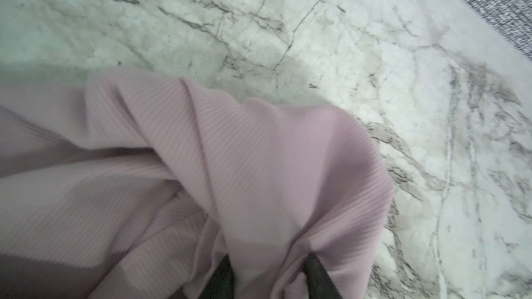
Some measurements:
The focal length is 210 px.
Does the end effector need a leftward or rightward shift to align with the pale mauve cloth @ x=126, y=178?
Left.
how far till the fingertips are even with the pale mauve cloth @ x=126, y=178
Approximately 1.7 cm.
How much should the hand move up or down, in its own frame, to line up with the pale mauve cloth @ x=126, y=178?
3.3 cm up.
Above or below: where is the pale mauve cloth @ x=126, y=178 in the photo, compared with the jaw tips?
Above.
